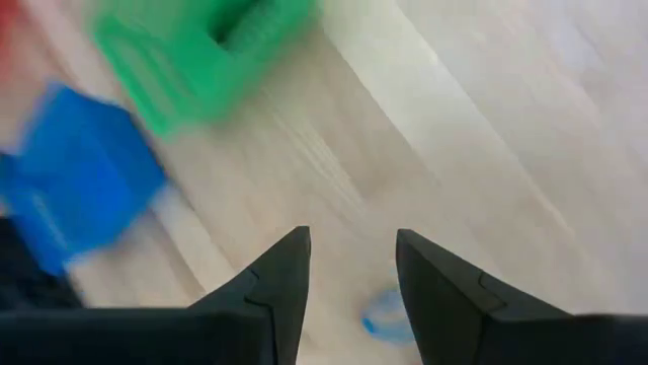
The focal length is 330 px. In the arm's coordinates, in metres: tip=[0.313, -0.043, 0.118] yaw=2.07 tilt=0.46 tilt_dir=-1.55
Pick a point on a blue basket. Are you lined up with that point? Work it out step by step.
Blue basket: at (84, 177)
Where the gripper would land: (414, 186)
Error right in the picture ≈ -0.345 m
Error up in the picture ≈ -0.012 m (measured parallel to the ground, though from here the point appears above the landing spot)
Picture right, in the arm's axes = (cos(yaw), sin(yaw)) = (cos(2.07), sin(2.07)) = (-0.479, 0.878)
Picture up, in the arm's axes = (-sin(yaw), cos(yaw)) = (-0.878, -0.479)
Move = error right × picture right + error up × picture up = -0.345 × (-0.479, 0.878) + (-0.012) × (-0.878, -0.479) = (0.176, -0.297) m
Goal = tip + move = (0.313, -0.043) + (0.176, -0.297) = (0.489, -0.340) m
Length of the move = √(0.176² + (-0.297)²) = 0.345 m
Lined up (within 0.02 m)? 0.345 ≥ 0.02, so no
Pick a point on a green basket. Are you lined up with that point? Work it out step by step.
Green basket: at (189, 50)
Where the gripper would land: (414, 186)
Error right in the picture ≈ -0.186 m
Error up in the picture ≈ 0.104 m
Picture right, in the arm's axes = (cos(yaw), sin(yaw)) = (cos(2.07), sin(2.07)) = (-0.479, 0.878)
Picture up, in the arm's axes = (-sin(yaw), cos(yaw)) = (-0.878, -0.479)
Move = error right × picture right + error up × picture up = -0.186 × (-0.479, 0.878) + 0.104 × (-0.878, -0.479) = (-0.002, -0.213) m
Goal = tip + move = (0.313, -0.043) + (-0.002, -0.213) = (0.311, -0.256) m
Length of the move = √((-0.002)² + (-0.213)²) = 0.213 m
Lined up (within 0.02 m)? 0.213 ≥ 0.02, so no
